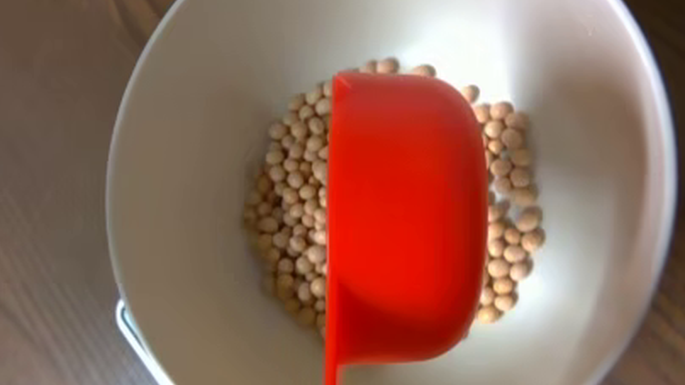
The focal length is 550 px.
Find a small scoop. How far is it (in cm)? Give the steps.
Location: (406, 143)
Edges: (327, 266), (481, 270)
Size in pixels = √((481 − 327)² + (270 − 266)²) = 154 px
Real size ≈ 2.7 cm
Depth = focal length × real size ÷ size in pixels = 550 × 2.7 ÷ 154 = 9.6 cm
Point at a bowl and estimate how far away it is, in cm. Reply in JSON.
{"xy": [519, 24], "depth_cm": 15.9}
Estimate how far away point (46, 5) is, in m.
0.334
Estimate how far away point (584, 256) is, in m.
0.167
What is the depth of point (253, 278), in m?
0.222
